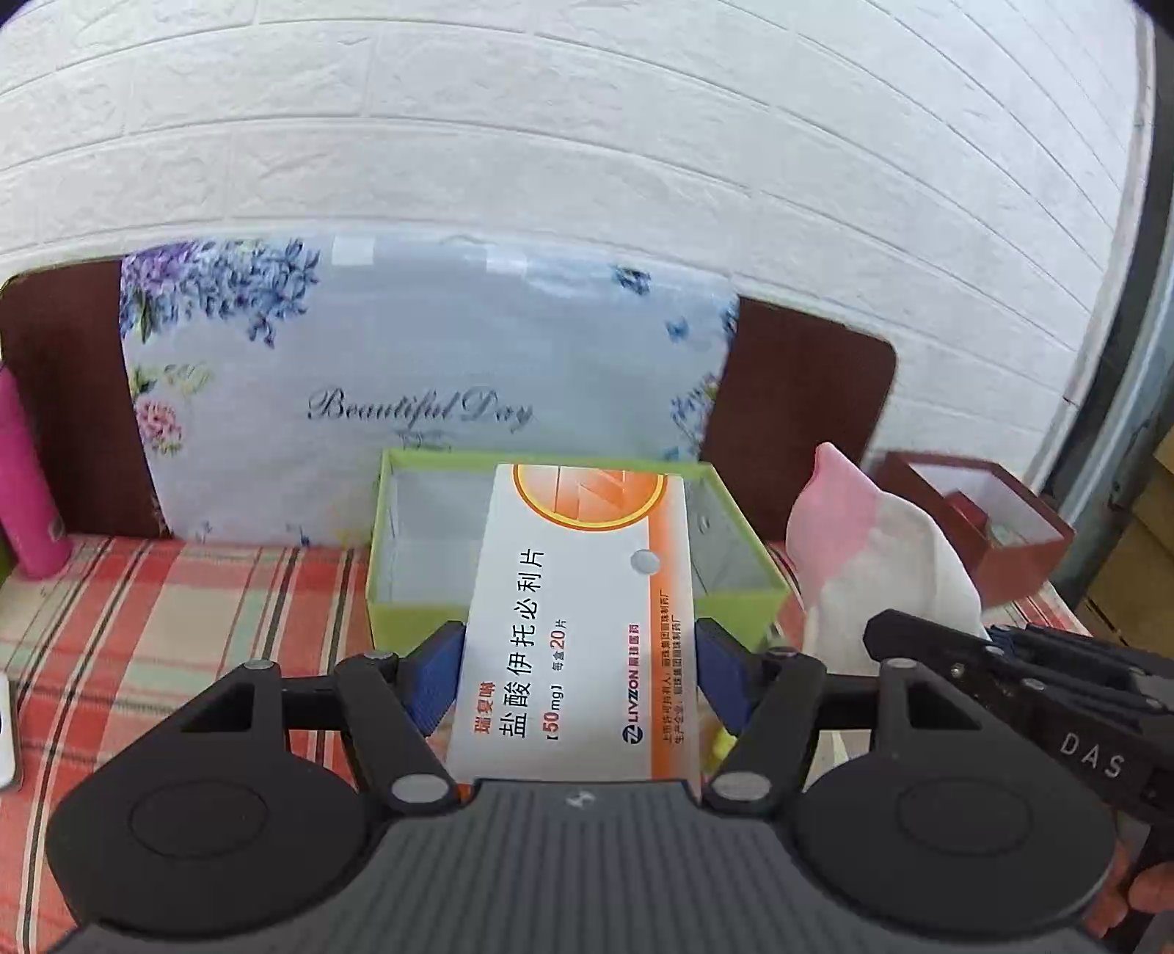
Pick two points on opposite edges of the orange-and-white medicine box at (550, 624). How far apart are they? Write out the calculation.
Real size ≈ 6.1 cm
Edges: (468, 622), (693, 629)
Apparent size = √((693 - 468)² + (629 - 622)²) = 225 px
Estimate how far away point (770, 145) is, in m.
0.349
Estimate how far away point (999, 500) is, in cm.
62.3
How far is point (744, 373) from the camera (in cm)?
44.0
